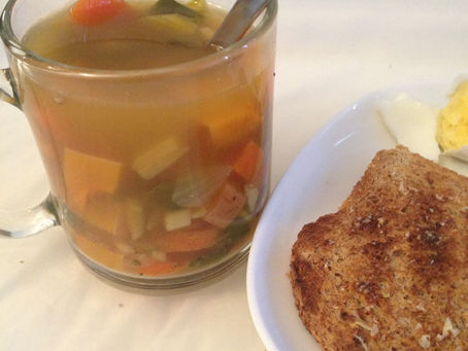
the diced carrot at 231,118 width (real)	0.015 m.
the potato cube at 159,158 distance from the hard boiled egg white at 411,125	0.127 m.
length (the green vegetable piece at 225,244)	0.024 m.
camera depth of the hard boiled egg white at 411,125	0.342 m.
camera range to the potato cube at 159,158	0.256 m.
